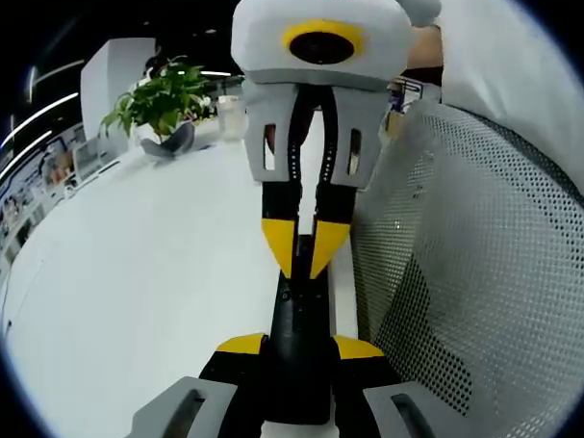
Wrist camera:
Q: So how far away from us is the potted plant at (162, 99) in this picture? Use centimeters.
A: around 41.7 cm
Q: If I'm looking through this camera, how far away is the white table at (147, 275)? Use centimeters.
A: around 16.7 cm
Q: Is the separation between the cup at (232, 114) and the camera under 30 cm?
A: no
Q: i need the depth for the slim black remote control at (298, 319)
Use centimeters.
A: around 12.7 cm
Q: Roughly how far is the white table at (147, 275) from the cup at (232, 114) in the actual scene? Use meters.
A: around 0.479 m
